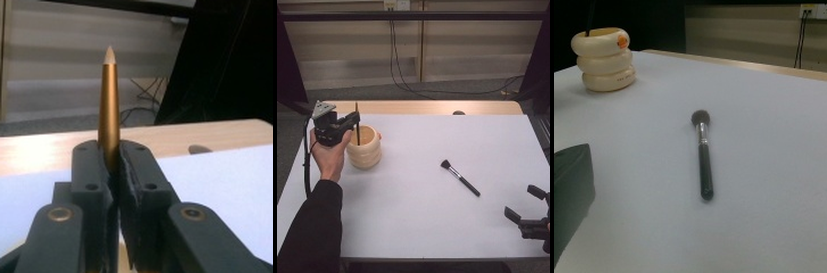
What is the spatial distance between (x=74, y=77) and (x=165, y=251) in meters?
1.59

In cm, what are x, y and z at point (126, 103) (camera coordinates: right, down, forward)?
(-7.4, -22.9, 210.7)

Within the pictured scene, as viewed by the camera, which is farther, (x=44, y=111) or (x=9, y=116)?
(x=44, y=111)

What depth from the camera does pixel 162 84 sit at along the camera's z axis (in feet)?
6.84

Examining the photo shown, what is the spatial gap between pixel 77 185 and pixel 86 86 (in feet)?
5.88

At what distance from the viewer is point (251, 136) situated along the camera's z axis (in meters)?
0.61

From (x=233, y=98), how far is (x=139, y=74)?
0.59 m

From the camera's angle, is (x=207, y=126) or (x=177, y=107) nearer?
(x=207, y=126)

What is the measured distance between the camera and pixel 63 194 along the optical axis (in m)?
0.08

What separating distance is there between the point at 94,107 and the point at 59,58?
18.96 inches

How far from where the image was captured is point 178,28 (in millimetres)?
1826

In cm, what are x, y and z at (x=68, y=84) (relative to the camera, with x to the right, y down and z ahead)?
(-39.9, -30.2, 173.4)

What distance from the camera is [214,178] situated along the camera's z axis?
0.42 meters

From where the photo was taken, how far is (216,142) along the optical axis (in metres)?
0.56

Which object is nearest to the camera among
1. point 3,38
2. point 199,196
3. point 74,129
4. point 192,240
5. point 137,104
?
point 192,240

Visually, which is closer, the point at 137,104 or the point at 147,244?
the point at 147,244

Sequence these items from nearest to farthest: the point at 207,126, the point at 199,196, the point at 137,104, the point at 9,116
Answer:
the point at 199,196 < the point at 207,126 < the point at 9,116 < the point at 137,104

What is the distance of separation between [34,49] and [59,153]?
1.13 meters

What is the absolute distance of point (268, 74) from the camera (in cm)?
132.5

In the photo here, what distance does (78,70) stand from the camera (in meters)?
1.59

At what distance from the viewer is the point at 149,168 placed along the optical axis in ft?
0.30

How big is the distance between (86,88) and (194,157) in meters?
1.46

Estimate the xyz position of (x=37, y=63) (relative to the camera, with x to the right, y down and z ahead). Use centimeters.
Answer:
(-47.9, -35.4, 142.0)
